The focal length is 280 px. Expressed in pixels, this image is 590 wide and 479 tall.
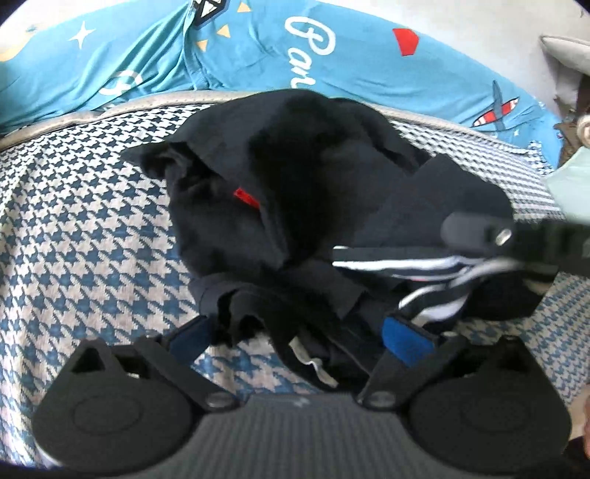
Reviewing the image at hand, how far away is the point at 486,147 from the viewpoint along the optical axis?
1.476ft

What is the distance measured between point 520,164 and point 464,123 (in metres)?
0.188

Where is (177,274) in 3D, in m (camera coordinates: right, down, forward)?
(-0.091, 0.016, 0.188)

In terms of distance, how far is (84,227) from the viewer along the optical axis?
0.616 feet

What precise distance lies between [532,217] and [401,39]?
1.253ft

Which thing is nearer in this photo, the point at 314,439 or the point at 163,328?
the point at 314,439

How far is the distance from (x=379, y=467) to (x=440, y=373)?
0.040 m

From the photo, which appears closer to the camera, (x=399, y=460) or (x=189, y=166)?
(x=399, y=460)

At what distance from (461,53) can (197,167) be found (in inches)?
21.87

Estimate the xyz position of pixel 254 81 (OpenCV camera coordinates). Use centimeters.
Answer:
(-6.8, -25.4, 34.4)

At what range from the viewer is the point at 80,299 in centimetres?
15.6

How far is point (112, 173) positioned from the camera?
22.5 centimetres

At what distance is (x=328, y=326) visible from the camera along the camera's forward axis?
16.0cm

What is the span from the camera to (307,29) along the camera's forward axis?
1.012ft

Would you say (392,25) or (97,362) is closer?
(97,362)

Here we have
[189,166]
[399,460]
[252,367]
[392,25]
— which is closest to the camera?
[399,460]

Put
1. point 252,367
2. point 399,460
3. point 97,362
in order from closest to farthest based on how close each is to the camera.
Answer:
point 399,460
point 97,362
point 252,367

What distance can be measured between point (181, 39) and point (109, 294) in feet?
1.144

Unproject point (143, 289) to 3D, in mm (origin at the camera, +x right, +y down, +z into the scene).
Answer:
(-114, 26, 176)

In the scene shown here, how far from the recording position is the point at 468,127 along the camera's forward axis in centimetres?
47.4

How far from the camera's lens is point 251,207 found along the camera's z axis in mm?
200

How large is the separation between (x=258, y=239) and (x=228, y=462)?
0.158 m

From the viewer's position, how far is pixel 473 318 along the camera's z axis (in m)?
0.207
